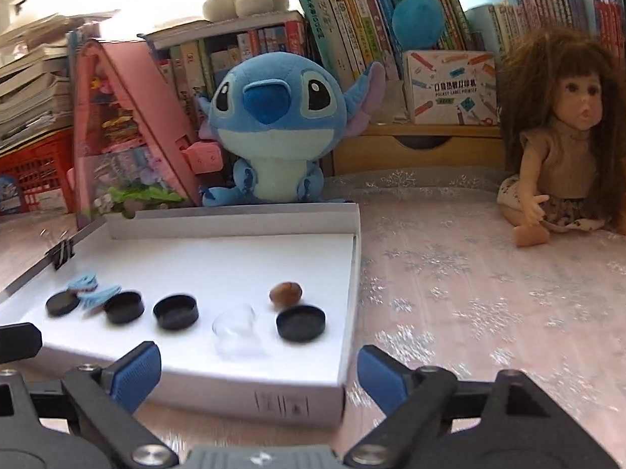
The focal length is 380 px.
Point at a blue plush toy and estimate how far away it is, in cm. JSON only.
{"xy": [279, 111], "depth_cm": 34.1}
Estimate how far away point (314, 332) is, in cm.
24.0
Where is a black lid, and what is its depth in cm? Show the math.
Location: (298, 324)
Endpoints: (276, 323), (325, 323)
Size in the image = 325 - 276 = 49 px
Actual size ≈ 3.3 cm
Depth = focal length · actual size / size in the image = 380 · 3.3 / 49 = 25.6 cm
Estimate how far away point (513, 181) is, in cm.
35.8
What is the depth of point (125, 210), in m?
0.440
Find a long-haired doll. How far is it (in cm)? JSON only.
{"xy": [569, 124], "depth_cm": 27.6}
